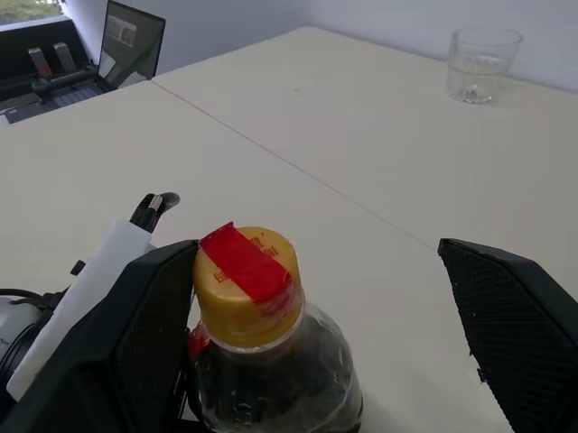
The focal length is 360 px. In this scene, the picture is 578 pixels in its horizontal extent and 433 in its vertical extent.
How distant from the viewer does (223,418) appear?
104 mm

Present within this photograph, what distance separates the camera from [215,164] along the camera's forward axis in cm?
42.7

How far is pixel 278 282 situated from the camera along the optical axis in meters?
0.081

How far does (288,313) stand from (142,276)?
3.5 cm

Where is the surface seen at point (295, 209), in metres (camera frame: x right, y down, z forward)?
(0.014, -0.004, 0.357)

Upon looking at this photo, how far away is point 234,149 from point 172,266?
1.246 ft

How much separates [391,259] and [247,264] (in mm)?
238

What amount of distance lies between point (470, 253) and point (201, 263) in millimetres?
67

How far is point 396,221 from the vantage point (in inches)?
13.17

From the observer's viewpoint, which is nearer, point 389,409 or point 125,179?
point 389,409

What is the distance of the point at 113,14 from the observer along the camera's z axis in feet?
3.209

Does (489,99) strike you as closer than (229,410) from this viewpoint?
No

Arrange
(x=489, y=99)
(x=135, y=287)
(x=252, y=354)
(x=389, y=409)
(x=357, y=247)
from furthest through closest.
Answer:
(x=489, y=99)
(x=357, y=247)
(x=389, y=409)
(x=252, y=354)
(x=135, y=287)

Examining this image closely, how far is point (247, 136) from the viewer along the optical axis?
1.530 feet

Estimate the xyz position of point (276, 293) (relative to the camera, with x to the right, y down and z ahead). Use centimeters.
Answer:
(-0.1, 1.8, 8.0)

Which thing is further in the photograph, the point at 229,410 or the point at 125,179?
the point at 125,179

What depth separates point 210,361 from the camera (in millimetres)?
102

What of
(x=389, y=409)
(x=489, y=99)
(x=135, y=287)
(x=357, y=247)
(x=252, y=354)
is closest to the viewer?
(x=135, y=287)

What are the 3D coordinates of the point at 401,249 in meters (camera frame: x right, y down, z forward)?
(0.104, 0.031, 0.308)

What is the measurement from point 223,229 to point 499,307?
0.229 ft

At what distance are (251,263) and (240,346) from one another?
2.1 centimetres

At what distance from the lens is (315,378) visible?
0.346 ft

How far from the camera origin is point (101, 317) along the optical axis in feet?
0.205
